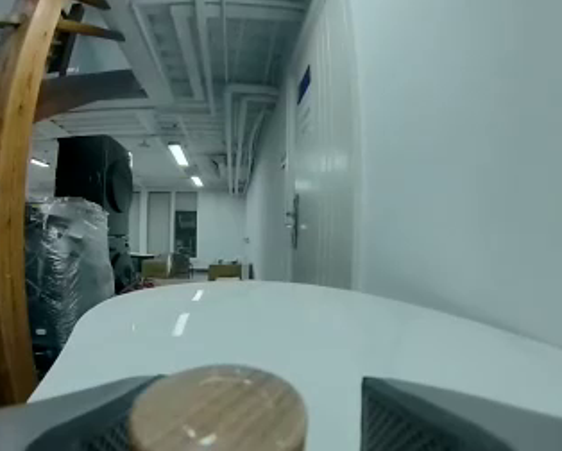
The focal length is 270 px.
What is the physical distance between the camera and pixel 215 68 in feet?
5.47

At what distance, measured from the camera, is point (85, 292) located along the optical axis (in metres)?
1.11

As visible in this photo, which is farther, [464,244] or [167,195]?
[167,195]

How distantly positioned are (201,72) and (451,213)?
1811 mm

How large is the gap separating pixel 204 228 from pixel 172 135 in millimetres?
1051

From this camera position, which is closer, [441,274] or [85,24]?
[441,274]

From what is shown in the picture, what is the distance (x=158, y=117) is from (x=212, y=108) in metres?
0.54

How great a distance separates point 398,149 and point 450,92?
0.17 meters

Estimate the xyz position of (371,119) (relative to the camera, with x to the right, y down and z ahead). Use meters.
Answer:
(0.224, -0.265, 0.648)

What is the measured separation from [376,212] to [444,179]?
214 mm

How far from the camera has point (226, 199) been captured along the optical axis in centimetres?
307.3

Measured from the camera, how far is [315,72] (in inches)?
39.54

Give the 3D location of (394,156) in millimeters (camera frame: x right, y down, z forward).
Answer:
(243, -150, 562)

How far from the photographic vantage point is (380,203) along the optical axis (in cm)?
61.4

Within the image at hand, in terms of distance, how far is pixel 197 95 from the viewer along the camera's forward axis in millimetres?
1874

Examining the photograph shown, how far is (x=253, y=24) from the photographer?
4.259 feet

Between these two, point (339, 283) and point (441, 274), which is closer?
point (441, 274)

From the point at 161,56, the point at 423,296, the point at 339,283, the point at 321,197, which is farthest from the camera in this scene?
the point at 161,56

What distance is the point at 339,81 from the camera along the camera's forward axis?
81.0 cm

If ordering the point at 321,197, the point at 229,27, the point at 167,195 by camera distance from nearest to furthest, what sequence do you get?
the point at 321,197 → the point at 229,27 → the point at 167,195

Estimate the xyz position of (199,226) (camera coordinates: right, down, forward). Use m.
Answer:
(-0.902, 0.003, 2.944)

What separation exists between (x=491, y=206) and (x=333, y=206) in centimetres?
53.5

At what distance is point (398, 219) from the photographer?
1.807 ft
